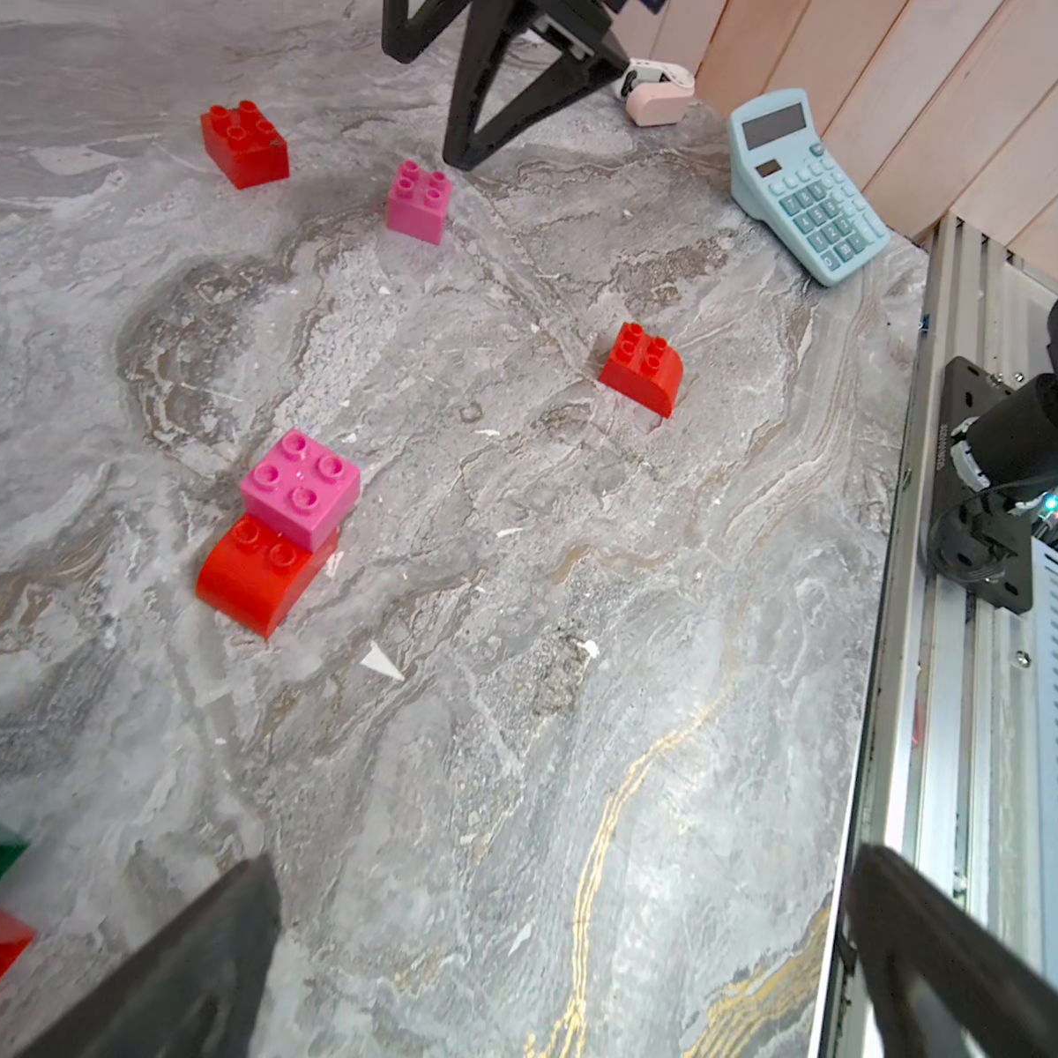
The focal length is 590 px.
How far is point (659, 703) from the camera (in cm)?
27.2
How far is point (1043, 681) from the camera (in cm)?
34.8
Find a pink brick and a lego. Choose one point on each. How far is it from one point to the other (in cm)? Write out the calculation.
Pink brick: pixel (300, 490), depth ≈ 22.0 cm
Lego: pixel (241, 141), depth ≈ 31.0 cm
Difference across the image ≈ 19.2 cm
Depth difference = 31.0 − 22.0 = 9.0 cm
Total distance = √(difference across the image² + depth difference²) = √(19.2² + 9.0²) = 21.2 cm
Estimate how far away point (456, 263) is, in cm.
35.0
